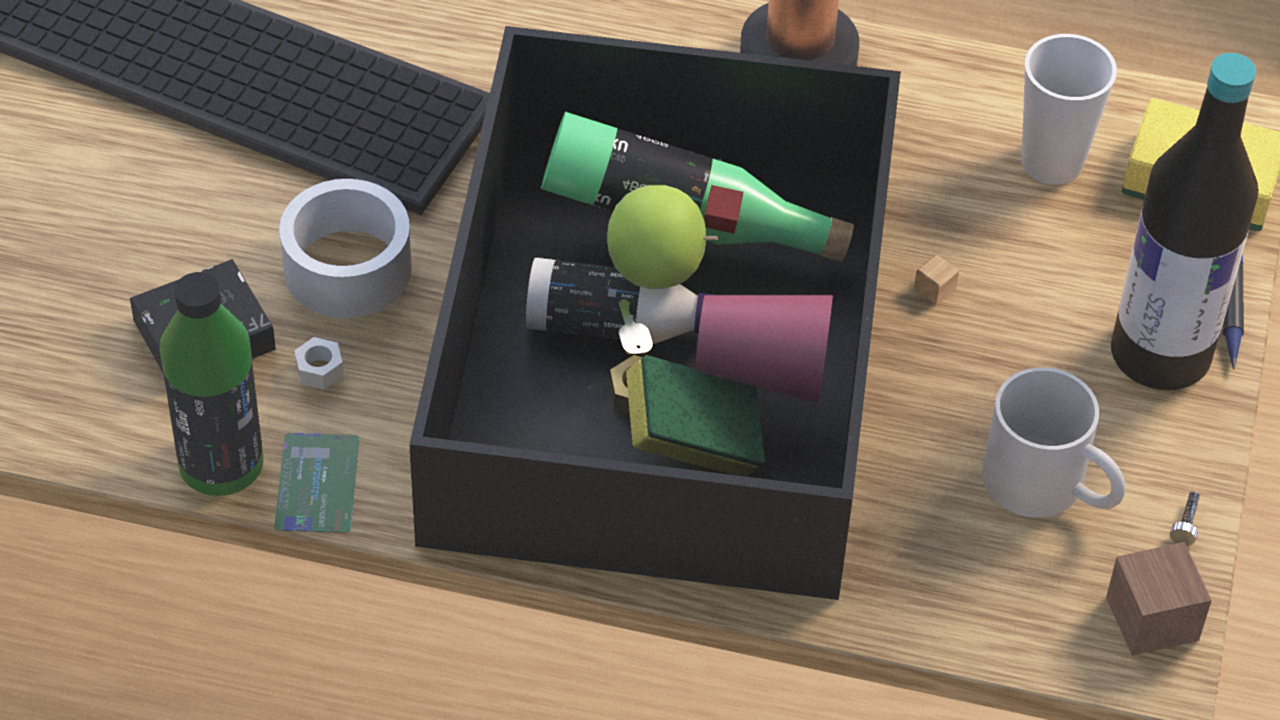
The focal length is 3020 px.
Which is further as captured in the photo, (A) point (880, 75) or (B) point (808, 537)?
(A) point (880, 75)

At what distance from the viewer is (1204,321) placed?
7.128ft

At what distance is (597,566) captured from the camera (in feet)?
6.939

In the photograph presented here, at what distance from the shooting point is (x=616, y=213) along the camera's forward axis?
2.174 meters

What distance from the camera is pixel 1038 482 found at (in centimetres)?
212.3

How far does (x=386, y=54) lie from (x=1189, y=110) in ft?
2.082

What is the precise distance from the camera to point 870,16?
354.7 cm

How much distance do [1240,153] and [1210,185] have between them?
0.030m

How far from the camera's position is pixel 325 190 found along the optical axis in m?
2.268

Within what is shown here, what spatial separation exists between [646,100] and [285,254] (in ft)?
0.994

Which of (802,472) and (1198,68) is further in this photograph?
(1198,68)

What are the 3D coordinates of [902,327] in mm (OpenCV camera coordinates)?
(197, -24, 2262)

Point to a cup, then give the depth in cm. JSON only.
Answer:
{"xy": [1063, 104], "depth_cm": 227.1}

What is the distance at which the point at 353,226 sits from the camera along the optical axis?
2303 mm

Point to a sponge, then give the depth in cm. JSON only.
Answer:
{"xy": [694, 417], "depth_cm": 213.1}

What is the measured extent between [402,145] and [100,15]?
0.923 ft

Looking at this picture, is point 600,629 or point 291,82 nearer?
point 291,82

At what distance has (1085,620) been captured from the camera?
2.102 meters

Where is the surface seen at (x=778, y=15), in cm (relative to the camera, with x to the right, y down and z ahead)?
(10.8, -26.9, 235.8)
